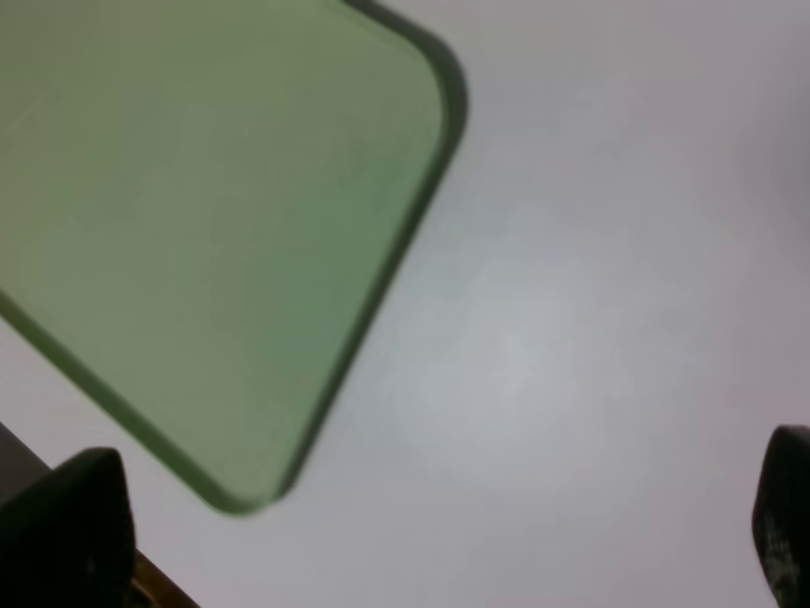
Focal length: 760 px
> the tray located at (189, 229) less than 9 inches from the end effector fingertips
No.
